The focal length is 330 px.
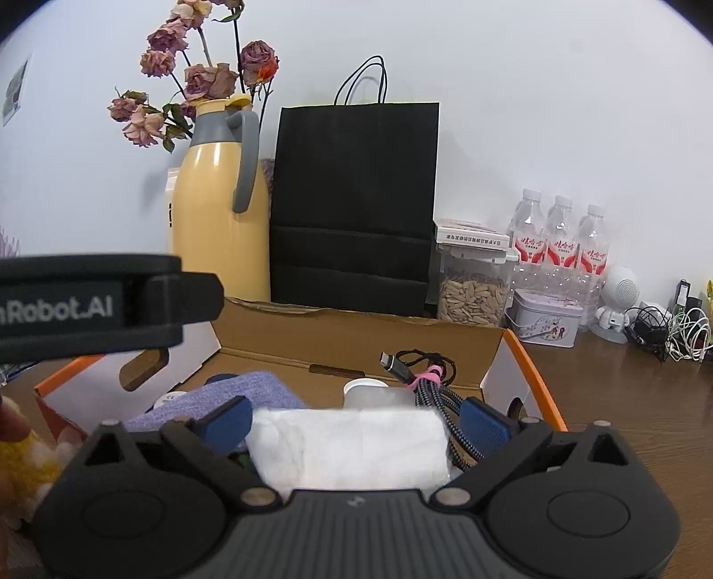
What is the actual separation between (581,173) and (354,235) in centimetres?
42.6

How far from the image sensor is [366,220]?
465 mm

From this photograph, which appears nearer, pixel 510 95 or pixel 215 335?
pixel 215 335

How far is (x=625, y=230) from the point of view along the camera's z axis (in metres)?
0.454

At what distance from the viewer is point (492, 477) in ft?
0.202

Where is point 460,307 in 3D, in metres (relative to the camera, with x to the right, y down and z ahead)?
(0.148, -0.021, 0.459)

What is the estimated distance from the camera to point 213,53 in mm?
499

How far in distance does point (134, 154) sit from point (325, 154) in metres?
0.579

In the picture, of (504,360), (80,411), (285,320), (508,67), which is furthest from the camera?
(508,67)

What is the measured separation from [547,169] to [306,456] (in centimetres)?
57.8

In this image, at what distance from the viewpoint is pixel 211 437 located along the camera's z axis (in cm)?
9.6

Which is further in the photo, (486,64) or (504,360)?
(486,64)

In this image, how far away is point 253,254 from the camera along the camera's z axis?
1.340 ft

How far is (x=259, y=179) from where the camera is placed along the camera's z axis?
0.386 metres

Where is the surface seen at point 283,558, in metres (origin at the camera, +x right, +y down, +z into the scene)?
(-0.011, 0.036, 0.040)

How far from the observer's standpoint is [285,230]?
497 mm

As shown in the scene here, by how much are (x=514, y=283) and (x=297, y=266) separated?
0.352m
